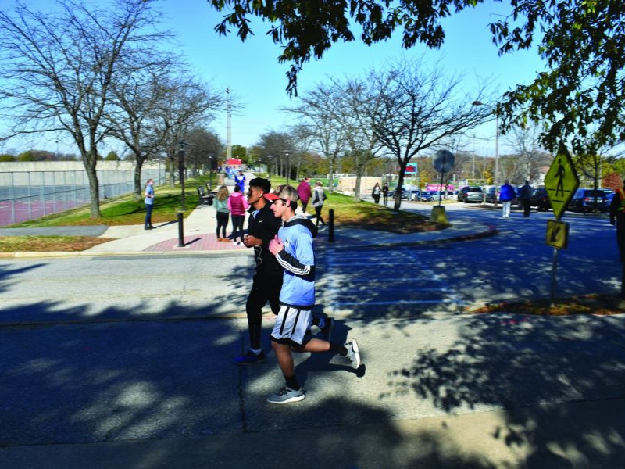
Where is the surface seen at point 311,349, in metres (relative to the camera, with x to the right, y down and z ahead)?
(-0.01, 1.04, 5.07)

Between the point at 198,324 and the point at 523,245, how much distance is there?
35.0ft

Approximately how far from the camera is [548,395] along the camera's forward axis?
197 inches

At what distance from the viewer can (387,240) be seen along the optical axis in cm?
1631

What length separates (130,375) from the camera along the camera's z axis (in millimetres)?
5599

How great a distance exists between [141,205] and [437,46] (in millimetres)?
23494

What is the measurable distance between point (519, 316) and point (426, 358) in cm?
231

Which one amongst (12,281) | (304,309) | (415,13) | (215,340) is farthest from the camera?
(12,281)

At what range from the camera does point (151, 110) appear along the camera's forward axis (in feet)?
89.7

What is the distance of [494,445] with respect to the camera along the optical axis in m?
4.17

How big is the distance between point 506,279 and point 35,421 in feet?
27.1

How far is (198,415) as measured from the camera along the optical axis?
4.70 m

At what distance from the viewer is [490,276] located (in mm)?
10675

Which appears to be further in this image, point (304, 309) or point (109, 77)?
point (109, 77)

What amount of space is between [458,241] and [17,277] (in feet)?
38.0

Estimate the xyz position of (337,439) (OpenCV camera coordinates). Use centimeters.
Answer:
(19, 157, 426)

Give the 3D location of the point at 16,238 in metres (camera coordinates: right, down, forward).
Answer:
(-8.36, 0.12, 15.92)

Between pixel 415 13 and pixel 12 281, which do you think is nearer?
pixel 415 13

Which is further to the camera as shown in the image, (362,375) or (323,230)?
(323,230)

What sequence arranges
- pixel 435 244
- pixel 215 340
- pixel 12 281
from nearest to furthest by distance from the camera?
pixel 215 340 < pixel 12 281 < pixel 435 244

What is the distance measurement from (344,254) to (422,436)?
975cm

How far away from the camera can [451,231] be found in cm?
1856

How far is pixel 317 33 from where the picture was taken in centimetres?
755
